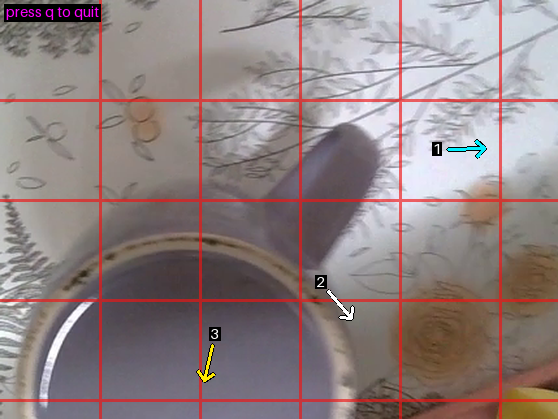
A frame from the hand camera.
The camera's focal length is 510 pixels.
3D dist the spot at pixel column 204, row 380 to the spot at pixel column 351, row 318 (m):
0.11
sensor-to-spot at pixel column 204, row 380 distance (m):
0.11
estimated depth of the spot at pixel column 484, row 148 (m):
0.20
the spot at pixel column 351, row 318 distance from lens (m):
0.20
